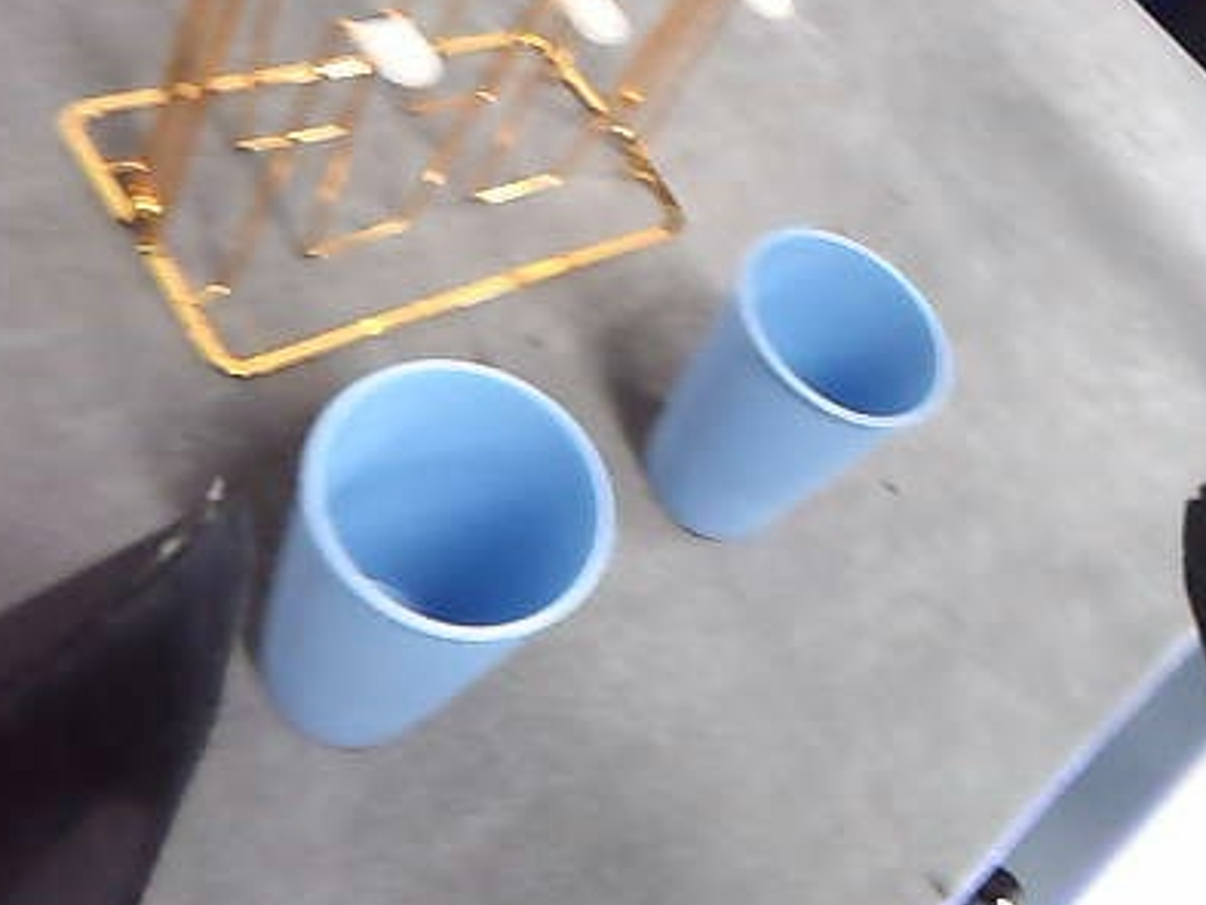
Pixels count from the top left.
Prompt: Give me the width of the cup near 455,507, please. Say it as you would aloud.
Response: Four inches

